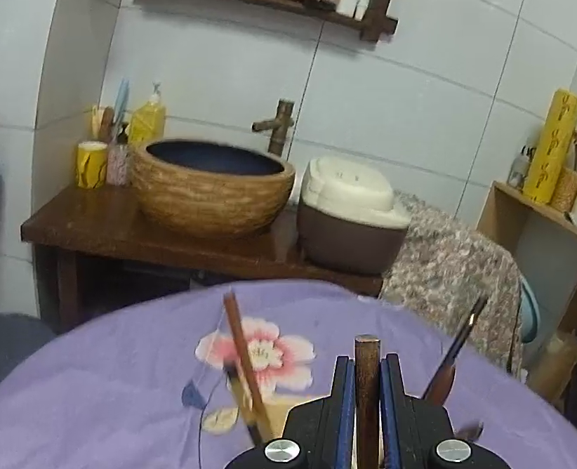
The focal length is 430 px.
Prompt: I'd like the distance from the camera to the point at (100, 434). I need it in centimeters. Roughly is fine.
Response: 38 centimeters

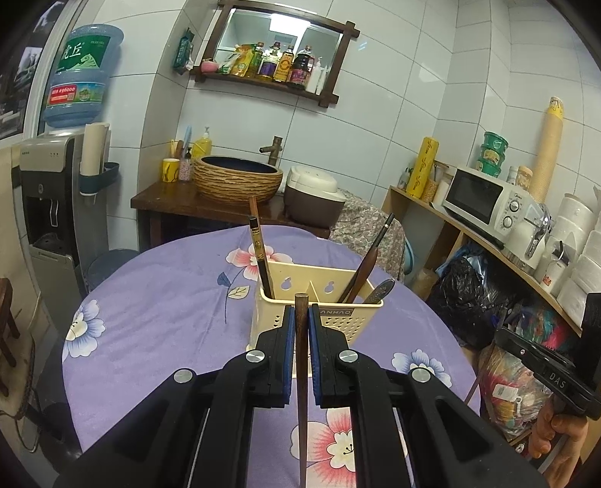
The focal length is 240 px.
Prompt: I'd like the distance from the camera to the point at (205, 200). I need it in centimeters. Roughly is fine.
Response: 85 centimeters

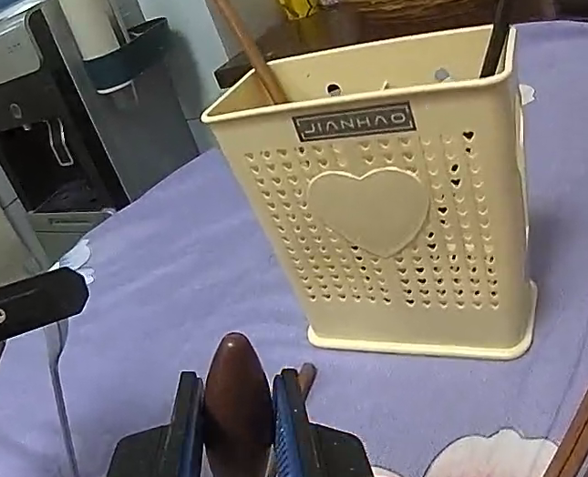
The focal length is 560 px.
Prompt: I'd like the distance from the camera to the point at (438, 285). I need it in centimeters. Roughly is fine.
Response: 27 centimeters

